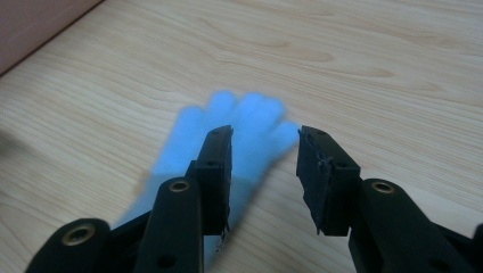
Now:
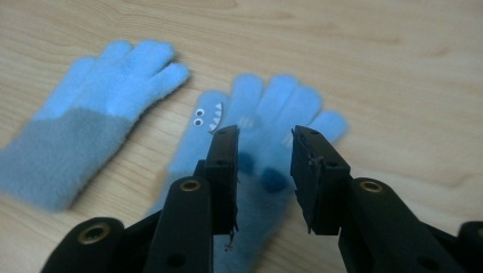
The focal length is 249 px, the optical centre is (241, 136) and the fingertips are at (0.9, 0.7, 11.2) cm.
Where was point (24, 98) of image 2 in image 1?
[134, 145]
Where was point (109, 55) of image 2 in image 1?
[216, 106]
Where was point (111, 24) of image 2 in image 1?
[208, 71]
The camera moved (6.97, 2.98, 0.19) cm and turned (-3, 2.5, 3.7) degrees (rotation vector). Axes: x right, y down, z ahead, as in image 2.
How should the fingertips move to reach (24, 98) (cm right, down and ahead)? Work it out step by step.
In image 1: (134, 145)
Lens distortion: small
With the camera's turn undone = (134, 145) rotated by (3, -2.5, -3.7) degrees = (121, 139)
Parallax in x = 121 − 24 = 97 px
Pixels from centre = 121 − 241 = -120 px
Depth = (focal length × move right − pixels from centre × move ahead) / parallax = (249 × 6.97 − (-120) × 0.19) / 97 = (1735.53 − (-22.8)) / 97 = 1758.33 / 97 = 18.1 cm
Right of the camera ≈ -16.0 cm
Down from the camera ≈ -2.8 cm
Offset = (right, down, depth) − fingertips = (-16.0, -2.8, 18.1) − (0.9, 0.7, 11.2) = (-16.9, -3.5, 6.9) cm
If I closed now, would that point be between the fingertips? no
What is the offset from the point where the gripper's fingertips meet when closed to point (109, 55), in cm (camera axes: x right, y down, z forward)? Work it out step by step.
In image 1: (216, 106)
Lens distortion: small
With the camera's turn undone = (216, 106) rotated by (3, -2.5, -3.7) degrees = (202, 95)
Parallax in x = 202 − 109 = 93 px
Pixels from centre = 202 − 241 = -39 px
Depth = (focal length × move right − pixels from centre × move ahead) / parallax = (249 × 6.97 − (-39) × 0.19) / 93 = (1735.53 − (-7.41)) / 93 = 1742.94 / 93 = 18.7 cm
Right of the camera = (x − centre x) × depth / focal length = (109 − 241) × 18.7 / 249 = -9.9 cm
Down from the camera = (y − centre y) × depth / focal length = (55 − 136) × 18.7 / 249 = -6.1 cm
Offset = (right, down, depth) − fingertips = (-9.9, -6.1, 18.7) − (0.9, 0.7, 11.2) = (-10.8, -6.8, 7.5) cm
If I closed now, would that point be between the fingertips? no
